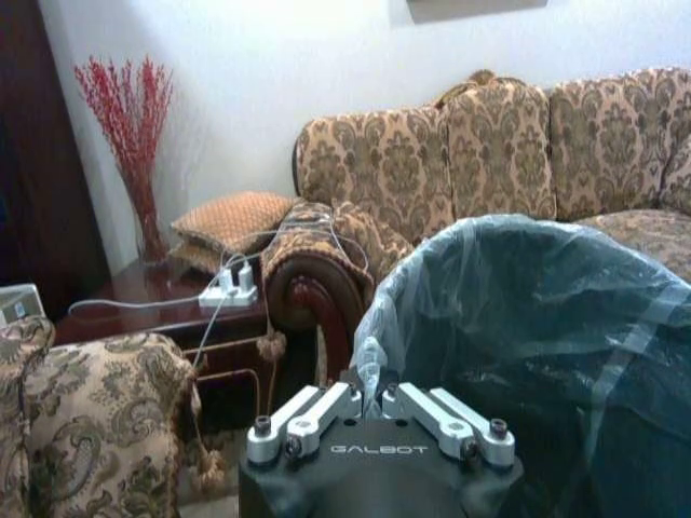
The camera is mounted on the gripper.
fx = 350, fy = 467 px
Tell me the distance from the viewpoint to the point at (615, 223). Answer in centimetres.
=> 164.5 centimetres
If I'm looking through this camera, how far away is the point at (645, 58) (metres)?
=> 2.040 metres
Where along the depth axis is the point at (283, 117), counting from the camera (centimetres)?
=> 192.2 centimetres
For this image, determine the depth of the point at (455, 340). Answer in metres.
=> 0.267 metres
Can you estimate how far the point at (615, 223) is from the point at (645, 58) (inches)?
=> 38.3 inches
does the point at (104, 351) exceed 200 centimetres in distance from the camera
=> No
